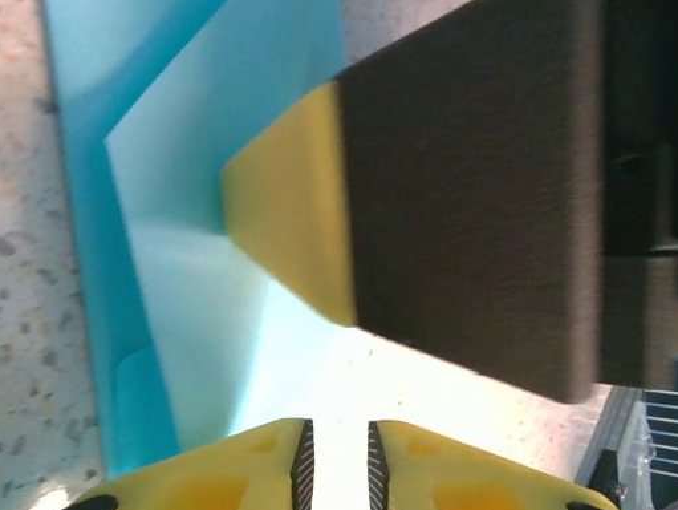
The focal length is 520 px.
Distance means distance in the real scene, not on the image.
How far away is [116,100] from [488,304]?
0.269ft

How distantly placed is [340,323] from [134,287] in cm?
5.0

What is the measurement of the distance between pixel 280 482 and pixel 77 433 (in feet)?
0.163

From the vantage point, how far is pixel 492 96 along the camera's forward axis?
62mm

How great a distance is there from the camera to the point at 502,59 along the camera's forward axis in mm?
61

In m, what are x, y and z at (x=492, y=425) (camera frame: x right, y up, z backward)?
(0.076, -0.084, -0.254)

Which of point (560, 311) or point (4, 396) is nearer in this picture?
point (560, 311)

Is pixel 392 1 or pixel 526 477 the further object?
pixel 392 1

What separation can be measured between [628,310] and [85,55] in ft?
0.341

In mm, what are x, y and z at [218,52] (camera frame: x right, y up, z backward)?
(-29, 49, -123)

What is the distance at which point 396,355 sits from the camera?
185 mm

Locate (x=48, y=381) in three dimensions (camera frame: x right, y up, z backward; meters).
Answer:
(-0.052, -0.023, -0.091)

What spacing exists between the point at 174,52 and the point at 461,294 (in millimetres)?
85

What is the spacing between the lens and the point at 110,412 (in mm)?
100

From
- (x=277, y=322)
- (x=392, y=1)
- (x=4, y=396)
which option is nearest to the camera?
(x=4, y=396)

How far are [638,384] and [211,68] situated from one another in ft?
0.353

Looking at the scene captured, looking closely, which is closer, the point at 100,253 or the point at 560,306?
the point at 560,306

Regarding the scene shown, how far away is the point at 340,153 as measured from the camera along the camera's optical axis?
0.239 ft

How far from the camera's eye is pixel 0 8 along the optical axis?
86mm

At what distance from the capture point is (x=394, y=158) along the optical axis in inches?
2.73

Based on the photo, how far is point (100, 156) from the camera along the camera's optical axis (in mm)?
100

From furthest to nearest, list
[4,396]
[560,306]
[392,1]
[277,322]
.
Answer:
[392,1], [277,322], [4,396], [560,306]

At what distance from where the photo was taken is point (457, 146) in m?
0.065
